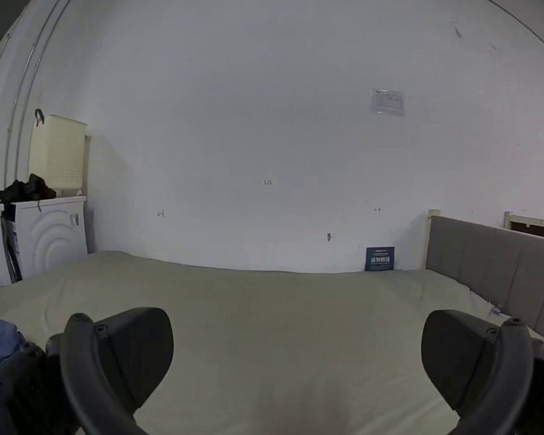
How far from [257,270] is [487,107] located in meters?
1.950

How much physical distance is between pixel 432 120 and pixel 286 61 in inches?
37.67

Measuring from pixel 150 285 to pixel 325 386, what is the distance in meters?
0.808

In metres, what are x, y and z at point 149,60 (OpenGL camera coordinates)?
(-0.888, 1.046, -1.150)

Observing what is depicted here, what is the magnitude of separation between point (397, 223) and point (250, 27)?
151.5 centimetres

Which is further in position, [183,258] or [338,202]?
[183,258]

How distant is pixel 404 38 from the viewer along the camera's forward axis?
3.176 feet

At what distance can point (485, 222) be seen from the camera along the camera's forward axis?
1.065 metres

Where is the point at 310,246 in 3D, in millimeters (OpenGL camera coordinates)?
(205, -158, -1191)

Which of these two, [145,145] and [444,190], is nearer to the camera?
[444,190]

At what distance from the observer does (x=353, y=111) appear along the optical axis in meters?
1.082

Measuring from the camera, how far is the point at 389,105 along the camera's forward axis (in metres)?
1.056

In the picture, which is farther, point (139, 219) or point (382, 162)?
point (139, 219)

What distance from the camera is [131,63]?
3.814ft

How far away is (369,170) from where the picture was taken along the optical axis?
1.115m

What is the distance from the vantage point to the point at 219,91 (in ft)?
3.728

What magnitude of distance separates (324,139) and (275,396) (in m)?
1.121

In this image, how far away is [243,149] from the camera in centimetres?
116.3

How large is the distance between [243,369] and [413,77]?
1644 mm

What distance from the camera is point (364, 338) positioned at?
555 millimetres

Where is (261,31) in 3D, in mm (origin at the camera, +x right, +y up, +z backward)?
(-104, 1137, -1064)
